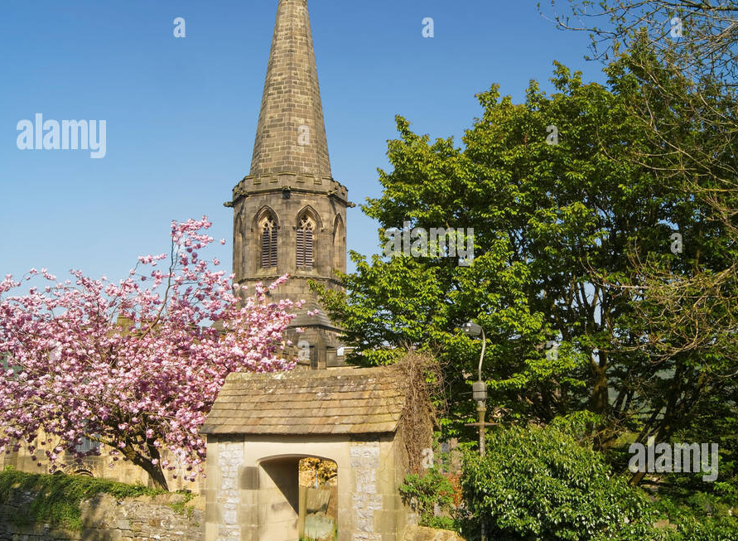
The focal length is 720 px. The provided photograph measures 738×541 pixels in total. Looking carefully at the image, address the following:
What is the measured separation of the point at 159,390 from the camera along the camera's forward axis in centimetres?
2074

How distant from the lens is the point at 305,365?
1630 inches

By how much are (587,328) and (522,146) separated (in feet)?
19.0

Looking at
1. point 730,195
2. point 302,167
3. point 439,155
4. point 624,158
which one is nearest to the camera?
point 730,195

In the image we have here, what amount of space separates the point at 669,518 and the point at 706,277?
5.43 m

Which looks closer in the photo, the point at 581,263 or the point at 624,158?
the point at 624,158

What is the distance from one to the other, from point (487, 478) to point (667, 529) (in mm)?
3116

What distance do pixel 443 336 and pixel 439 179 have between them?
17.4ft

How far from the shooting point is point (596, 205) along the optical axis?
2052cm

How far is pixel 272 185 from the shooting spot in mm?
43014

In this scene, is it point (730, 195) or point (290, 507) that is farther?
point (290, 507)

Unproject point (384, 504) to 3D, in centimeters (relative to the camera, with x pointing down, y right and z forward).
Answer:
(440, 31, 1360)

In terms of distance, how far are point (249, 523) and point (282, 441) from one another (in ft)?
6.24

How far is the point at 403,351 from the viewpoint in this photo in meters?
20.9

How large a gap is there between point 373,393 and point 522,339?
672 centimetres

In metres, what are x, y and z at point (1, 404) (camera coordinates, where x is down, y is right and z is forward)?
(3.67, -10.00, 20.65)

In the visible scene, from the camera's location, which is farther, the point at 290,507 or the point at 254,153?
the point at 254,153

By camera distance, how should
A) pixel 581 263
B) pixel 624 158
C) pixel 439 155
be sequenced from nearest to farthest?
pixel 624 158, pixel 581 263, pixel 439 155

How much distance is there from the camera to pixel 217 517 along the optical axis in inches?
625

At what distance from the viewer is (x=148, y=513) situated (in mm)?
17913

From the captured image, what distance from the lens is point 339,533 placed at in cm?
1402

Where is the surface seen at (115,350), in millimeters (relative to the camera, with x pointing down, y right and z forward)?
(2253, -7122, 21120)

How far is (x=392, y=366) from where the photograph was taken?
15.2m
